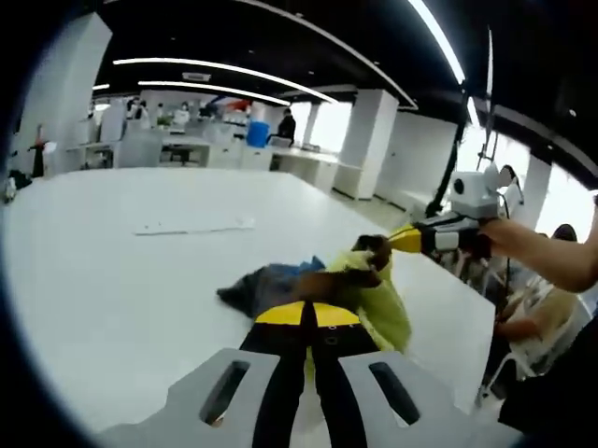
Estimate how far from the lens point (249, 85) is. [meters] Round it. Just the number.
5.3
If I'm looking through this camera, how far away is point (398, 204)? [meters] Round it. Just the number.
4.5
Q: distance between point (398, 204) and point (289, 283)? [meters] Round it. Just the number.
4.9
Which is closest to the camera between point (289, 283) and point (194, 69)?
point (289, 283)
